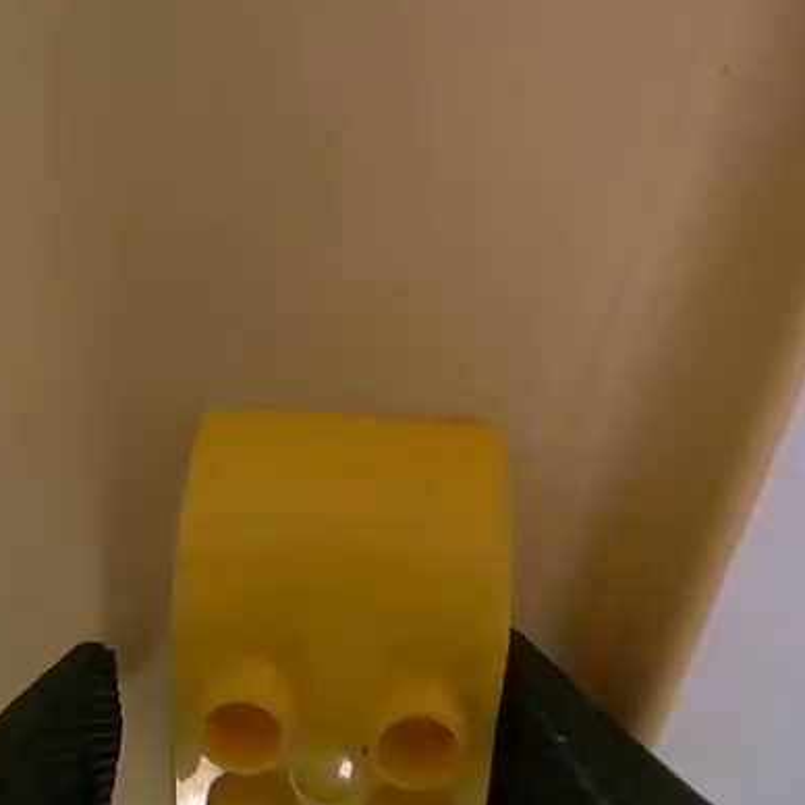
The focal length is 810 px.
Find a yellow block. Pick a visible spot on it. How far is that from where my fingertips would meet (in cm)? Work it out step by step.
Where the fingertips would meet: pixel (297, 681), depth ≈ 9.5 cm
Yellow block: pixel (343, 577), depth ≈ 7.7 cm
Forward = object depth - fingertip depth = 7.7 - 9.5 = -1.8 cm
Right of the fingertips ≈ 0.4 cm
Down from the fingertips ≈ -1.6 cm
Total distance = √(forward² + right² + down²) = √((-1.8)² + 0.4² + (-1.6)²) = 2.4 cm
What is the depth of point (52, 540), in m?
0.101
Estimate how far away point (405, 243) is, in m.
0.087
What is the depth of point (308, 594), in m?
0.077
